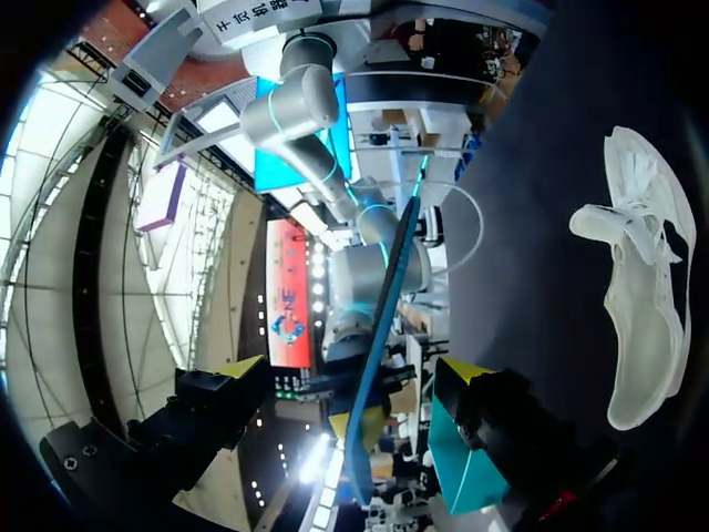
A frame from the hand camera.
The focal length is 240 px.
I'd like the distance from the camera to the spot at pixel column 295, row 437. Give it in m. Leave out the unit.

5.67

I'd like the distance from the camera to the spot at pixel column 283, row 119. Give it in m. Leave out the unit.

0.33

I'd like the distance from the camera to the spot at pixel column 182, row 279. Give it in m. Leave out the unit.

4.43

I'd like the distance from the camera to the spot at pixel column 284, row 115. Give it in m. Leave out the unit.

0.33

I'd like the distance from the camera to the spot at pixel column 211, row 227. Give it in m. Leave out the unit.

4.97

